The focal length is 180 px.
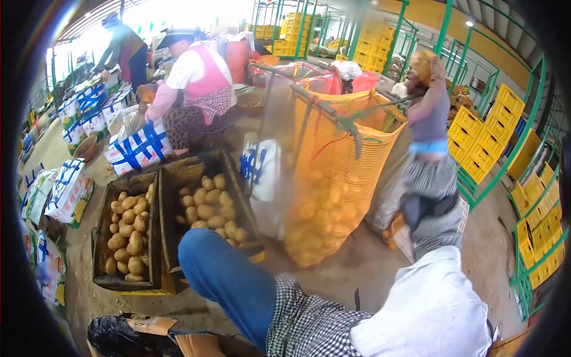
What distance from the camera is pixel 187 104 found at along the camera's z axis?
97.7cm

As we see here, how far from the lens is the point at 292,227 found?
69.8 cm

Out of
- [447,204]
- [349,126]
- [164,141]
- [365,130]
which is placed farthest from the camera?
[164,141]

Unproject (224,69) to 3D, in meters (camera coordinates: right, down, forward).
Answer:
(-0.471, -0.710, 0.972)

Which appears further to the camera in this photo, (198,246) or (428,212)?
(198,246)

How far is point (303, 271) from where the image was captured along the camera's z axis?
2.561ft

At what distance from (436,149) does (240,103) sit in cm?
200.2

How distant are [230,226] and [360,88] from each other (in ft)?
3.194

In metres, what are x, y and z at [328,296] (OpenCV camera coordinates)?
(0.149, 0.540, 0.702)

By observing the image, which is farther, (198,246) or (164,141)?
(164,141)

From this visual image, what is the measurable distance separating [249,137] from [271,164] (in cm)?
79.1

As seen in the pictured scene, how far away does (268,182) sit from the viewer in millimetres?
812

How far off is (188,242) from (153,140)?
2.866 feet

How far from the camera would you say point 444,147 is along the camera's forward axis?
200 millimetres

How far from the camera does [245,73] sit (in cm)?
233.5

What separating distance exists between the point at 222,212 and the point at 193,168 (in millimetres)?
317

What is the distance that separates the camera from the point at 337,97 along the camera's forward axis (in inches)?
21.69

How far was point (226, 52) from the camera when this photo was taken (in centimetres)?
225.2

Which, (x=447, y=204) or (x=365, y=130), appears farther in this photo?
(x=365, y=130)

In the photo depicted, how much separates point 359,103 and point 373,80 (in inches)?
19.06

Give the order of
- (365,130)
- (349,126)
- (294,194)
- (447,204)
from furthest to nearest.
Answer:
(294,194)
(365,130)
(349,126)
(447,204)

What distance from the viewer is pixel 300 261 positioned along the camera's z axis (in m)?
0.763

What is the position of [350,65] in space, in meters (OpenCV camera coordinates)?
(0.266, -0.550, 0.740)
